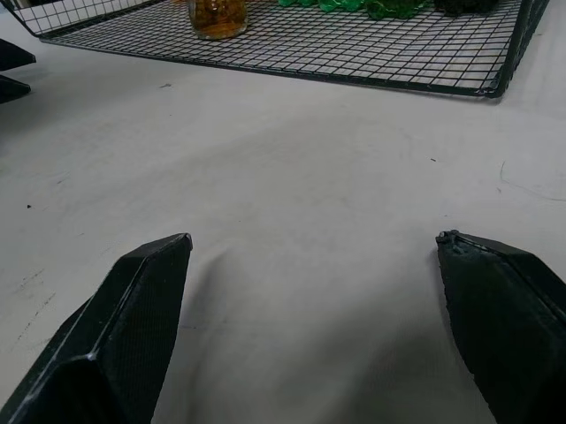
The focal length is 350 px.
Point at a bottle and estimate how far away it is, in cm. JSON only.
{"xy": [217, 19], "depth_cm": 30.8}
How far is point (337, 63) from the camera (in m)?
0.23
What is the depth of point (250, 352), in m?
0.10
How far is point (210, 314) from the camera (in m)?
0.11
